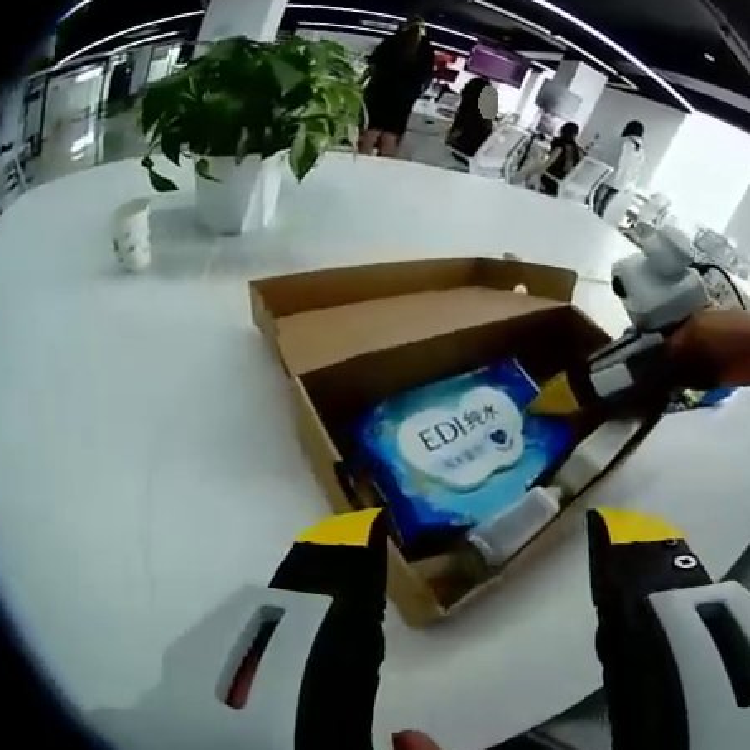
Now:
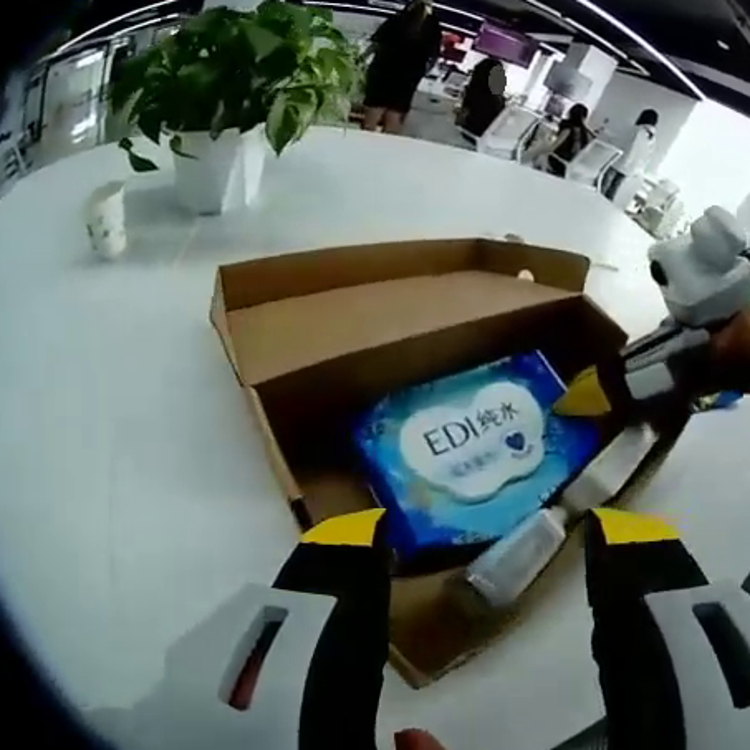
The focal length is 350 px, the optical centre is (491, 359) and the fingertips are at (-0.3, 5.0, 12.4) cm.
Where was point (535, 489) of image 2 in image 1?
[519, 478]
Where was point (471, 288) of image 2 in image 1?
[476, 300]
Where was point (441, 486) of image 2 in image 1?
[436, 477]
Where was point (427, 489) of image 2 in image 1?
[425, 480]
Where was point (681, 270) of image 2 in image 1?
[637, 283]
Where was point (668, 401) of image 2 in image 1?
[631, 397]
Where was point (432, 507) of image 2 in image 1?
[431, 495]
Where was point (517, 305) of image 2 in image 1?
[507, 315]
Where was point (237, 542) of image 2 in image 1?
[268, 520]
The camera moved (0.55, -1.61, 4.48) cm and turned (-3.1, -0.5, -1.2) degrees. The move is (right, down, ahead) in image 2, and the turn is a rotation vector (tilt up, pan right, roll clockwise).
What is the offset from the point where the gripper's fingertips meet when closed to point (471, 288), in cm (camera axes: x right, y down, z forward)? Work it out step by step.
Same point in image 1: (476, 300)
Lens distortion: small
Corrected for the turn = (476, 300) rotated by (3.1, 0.5, 1.2) degrees = (480, 280)
Shift in x = 480 - 471 = 9 px, too small to triangulate
Estimated depth ~ 32.0 cm
Right of the camera = (x - centre x) * depth / focal length = (471 - 491) * 32.0 / 350 = -1.8 cm
Down from the camera = (y - centre y) * depth / focal length = (288 - 359) * 32.0 / 350 = -6.5 cm
Offset = (right, down, depth) - fingertips = (-1.8, -6.5, 32.0) - (-0.3, 5.0, 12.4) = (-1.5, -11.5, 19.6) cm
Between the fingers? no
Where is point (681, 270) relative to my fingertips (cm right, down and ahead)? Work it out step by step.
Same point in image 1: (637, 283)
Lens distortion: too large to triangulate
Estimated depth ~ 21.7 cm
Right of the camera ~ 13.5 cm
Down from the camera ~ -6.3 cm
Offset = (right, down, depth) - fingertips = (13.5, -6.3, 21.7) - (-0.3, 5.0, 12.4) = (13.8, -11.3, 9.3) cm
Between the fingers? no
